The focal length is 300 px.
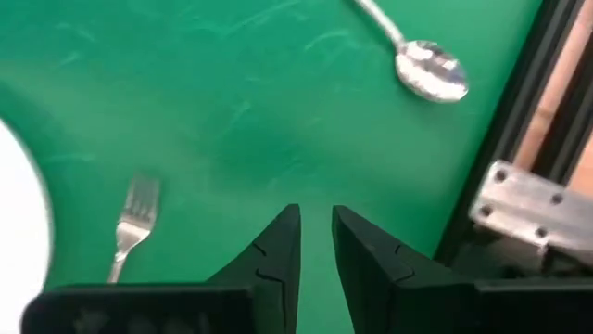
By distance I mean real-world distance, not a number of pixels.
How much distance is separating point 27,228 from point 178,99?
14.6cm

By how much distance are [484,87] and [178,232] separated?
0.962 ft

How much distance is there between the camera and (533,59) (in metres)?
0.254

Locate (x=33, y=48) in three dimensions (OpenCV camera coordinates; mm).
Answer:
(-193, -88, 222)

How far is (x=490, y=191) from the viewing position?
0.251 meters

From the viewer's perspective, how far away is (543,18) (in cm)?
25.4

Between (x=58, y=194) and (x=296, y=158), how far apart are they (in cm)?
19.0

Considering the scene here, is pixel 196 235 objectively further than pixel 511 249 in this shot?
Yes

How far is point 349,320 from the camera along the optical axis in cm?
27.7

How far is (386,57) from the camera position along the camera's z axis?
25.5 centimetres

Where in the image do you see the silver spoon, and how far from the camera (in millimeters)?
(430, 71), 235 millimeters

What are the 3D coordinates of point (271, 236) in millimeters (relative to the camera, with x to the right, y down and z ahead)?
(-6, 18, 78)

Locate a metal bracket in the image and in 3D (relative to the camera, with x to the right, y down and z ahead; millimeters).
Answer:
(523, 209), at (194, 36, 252)

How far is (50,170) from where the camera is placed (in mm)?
231

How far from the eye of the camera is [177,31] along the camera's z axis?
23.1cm

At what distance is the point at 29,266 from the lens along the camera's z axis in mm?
222
